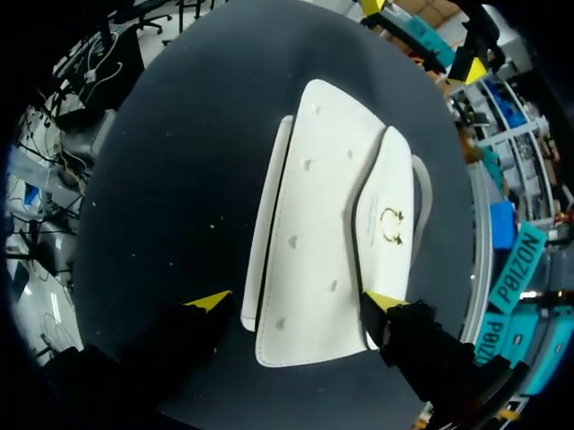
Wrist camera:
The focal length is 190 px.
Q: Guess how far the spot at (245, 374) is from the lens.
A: Roughly 127 mm.
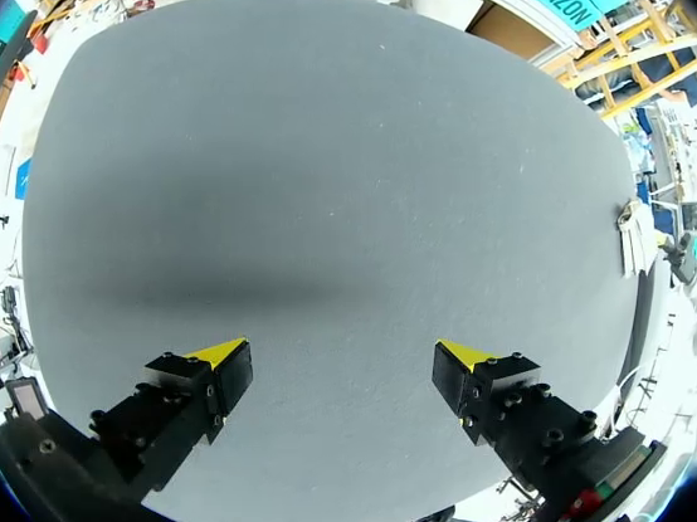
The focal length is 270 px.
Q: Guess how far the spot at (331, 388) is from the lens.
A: Roughly 208 mm.
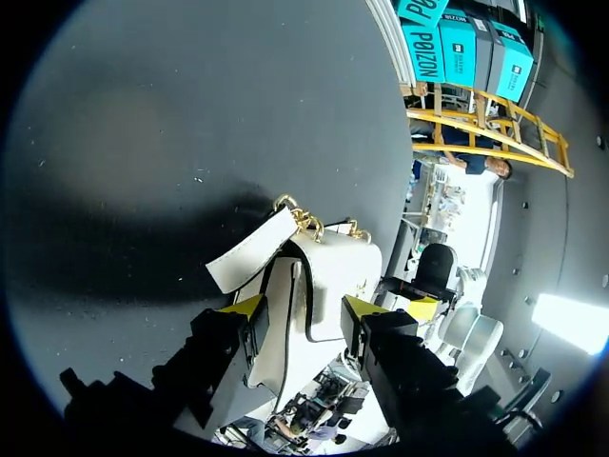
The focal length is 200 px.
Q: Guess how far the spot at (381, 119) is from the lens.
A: Roughly 302 mm.
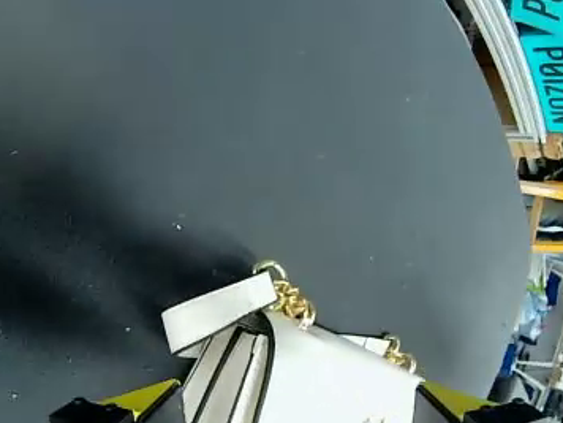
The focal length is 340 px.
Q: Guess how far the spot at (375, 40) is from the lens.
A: Roughly 250 mm.
